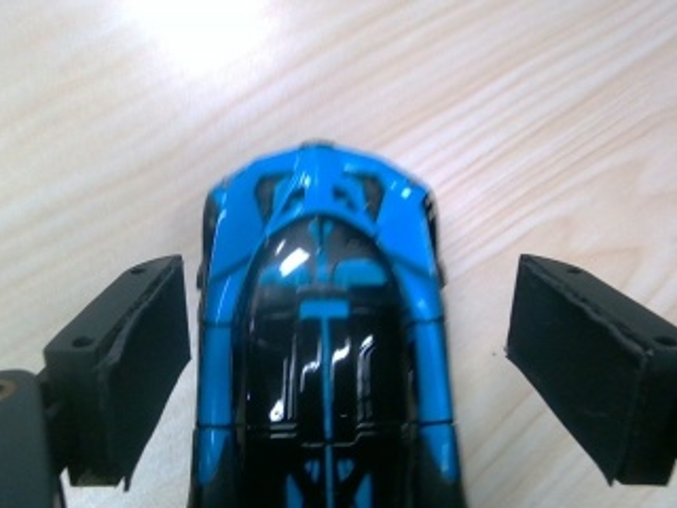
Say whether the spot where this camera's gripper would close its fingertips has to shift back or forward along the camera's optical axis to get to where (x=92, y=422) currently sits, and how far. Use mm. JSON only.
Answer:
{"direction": "back", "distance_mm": 56}

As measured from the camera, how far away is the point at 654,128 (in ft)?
0.59

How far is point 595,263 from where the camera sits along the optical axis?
0.510ft

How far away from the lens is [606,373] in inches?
2.79

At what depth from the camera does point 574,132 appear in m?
0.18

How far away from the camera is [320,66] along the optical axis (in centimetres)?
18.4

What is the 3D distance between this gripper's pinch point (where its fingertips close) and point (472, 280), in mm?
55

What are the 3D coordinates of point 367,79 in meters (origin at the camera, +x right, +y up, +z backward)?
(0.011, 0.069, -0.182)

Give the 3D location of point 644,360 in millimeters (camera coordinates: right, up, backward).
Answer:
(40, -14, -64)

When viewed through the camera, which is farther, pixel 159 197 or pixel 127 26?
pixel 127 26

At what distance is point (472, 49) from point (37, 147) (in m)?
0.17

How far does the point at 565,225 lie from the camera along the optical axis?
161 millimetres

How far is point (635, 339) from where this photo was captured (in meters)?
0.07

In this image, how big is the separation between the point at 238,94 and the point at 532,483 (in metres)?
0.16

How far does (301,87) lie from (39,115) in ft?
0.33

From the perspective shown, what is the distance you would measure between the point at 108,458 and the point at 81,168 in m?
0.13

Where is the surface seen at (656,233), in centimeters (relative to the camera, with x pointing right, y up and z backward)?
(10.6, 0.7, -16.1)

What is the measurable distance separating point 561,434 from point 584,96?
127 mm

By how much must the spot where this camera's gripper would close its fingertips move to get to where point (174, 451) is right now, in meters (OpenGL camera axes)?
(-0.047, -0.048, -0.011)

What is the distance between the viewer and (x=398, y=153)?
0.17 metres

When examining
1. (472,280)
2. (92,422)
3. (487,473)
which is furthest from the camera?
(472,280)

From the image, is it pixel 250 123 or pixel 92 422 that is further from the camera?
pixel 250 123

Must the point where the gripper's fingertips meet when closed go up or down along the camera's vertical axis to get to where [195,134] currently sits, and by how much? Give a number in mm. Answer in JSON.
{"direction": "up", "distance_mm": 52}

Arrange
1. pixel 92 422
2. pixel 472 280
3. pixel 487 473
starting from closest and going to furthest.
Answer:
1. pixel 92 422
2. pixel 487 473
3. pixel 472 280

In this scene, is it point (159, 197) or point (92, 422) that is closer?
point (92, 422)

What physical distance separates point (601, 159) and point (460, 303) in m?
0.08

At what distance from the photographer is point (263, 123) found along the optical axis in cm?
17.1
